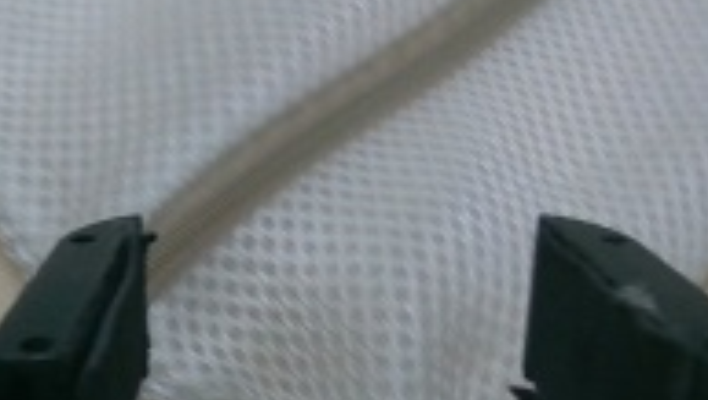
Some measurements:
[INFO] the spot at x=56, y=23 camera depth: 16.8 cm
[INFO] the spot at x=376, y=104 range from camera: 17.3 cm
[INFO] which nearer the spot at x=533, y=60 or the spot at x=170, y=288: the spot at x=170, y=288
[INFO] the spot at x=376, y=104 distance from the spot at x=471, y=218: 3.2 cm
